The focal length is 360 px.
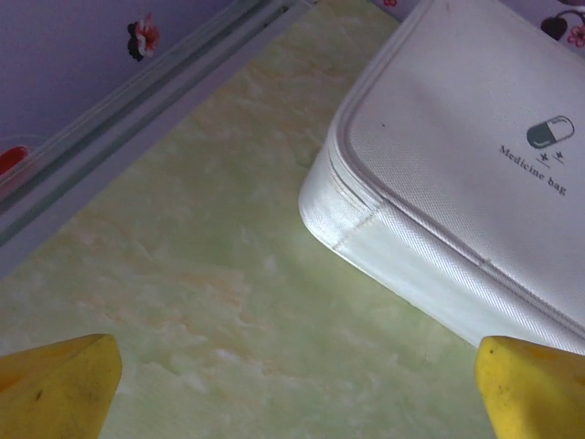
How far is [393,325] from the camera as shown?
277 mm

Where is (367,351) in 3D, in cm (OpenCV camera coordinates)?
(5.6, 9.8, 26.5)

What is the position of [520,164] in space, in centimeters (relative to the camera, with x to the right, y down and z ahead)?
(15.2, -3.7, 23.8)

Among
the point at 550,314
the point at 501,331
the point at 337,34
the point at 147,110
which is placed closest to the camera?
the point at 550,314

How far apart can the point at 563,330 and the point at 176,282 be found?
0.244 meters

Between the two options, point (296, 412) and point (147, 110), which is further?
point (147, 110)

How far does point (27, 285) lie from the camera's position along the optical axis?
0.233 m

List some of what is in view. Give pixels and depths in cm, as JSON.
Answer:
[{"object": "white rounded medicine bag", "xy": [457, 155], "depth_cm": 22.9}]

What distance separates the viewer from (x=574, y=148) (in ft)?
0.816

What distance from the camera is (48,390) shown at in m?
0.066

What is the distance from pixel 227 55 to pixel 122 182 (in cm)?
16.8

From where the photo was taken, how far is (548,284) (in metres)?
0.212

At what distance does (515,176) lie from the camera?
234 mm

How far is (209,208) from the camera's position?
0.278m

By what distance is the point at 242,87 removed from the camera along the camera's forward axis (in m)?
0.324

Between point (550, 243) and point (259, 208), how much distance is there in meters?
0.200

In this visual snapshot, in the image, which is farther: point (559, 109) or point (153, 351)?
point (559, 109)

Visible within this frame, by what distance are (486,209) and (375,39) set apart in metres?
0.249
